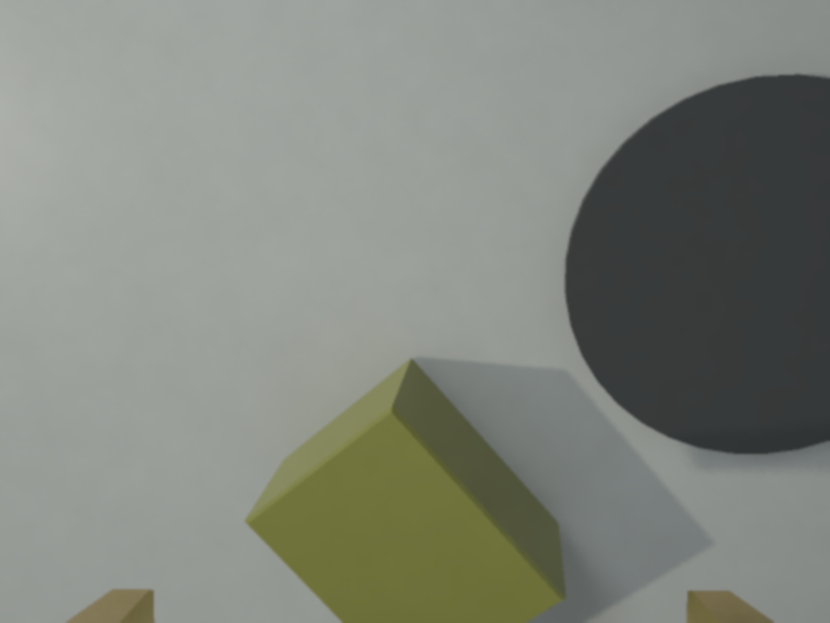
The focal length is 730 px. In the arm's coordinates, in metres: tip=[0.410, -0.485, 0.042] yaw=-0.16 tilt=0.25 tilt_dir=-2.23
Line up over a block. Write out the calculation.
Block: pixel (410, 516)
Spot straight below the gripper: (445, 476)
Offset right in the image ≈ -0.008 m
Offset up in the image ≈ -0.010 m
Image right, in the arm's axes = (cos(yaw), sin(yaw)) = (cos(-0.16), sin(-0.16)) = (0.987, -0.159)
Image up, in the arm's axes = (-sin(yaw), cos(yaw)) = (0.159, 0.987)
Move = offset right · image right + offset up · image up = -0.008 · (0.987, -0.159) + (-0.010) · (0.159, 0.987) = (-0.009, -0.009) m
New position = tip + move = (0.410, -0.485) + (-0.009, -0.009) = (0.401, -0.494) m
Distance to move = √((-0.009)² + (-0.009)²) = 0.013 m
Lined up before the move (within 0.02 m)? 0.013 < 0.02, so yes
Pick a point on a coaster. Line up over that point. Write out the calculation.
Coaster: pixel (714, 268)
Spot straight below the gripper: (445, 476)
Offset right in the image ≈ 0.063 m
Offset up in the image ≈ 0.045 m
Image right, in the arm's axes = (cos(yaw), sin(yaw)) = (cos(-0.16), sin(-0.16)) = (0.987, -0.159)
Image up, in the arm's axes = (-sin(yaw), cos(yaw)) = (0.159, 0.987)
Move = offset right · image right + offset up · image up = 0.063 · (0.987, -0.159) + 0.045 · (0.159, 0.987) = (0.069, 0.034) m
New position = tip + move = (0.410, -0.485) + (0.069, 0.034) = (0.479, -0.451) m
Distance to move = √(0.069² + 0.034²) = 0.077 m
Lined up before the move (within 0.02 m)? 0.077 ≥ 0.02, so no
